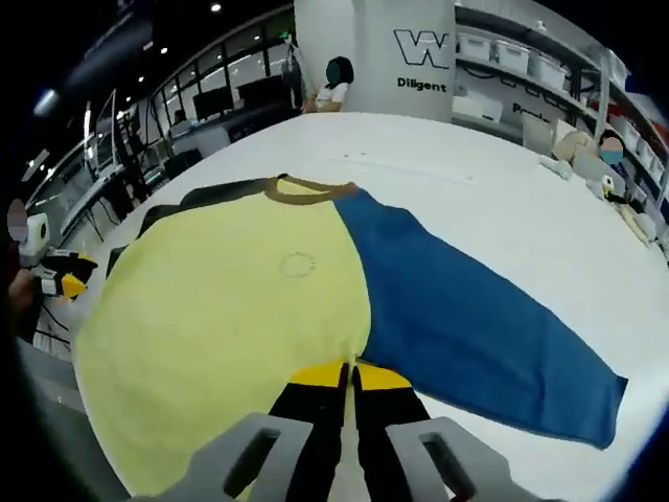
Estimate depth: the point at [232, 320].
0.154 m
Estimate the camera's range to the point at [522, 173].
0.373 m
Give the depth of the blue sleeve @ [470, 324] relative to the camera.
0.145 m
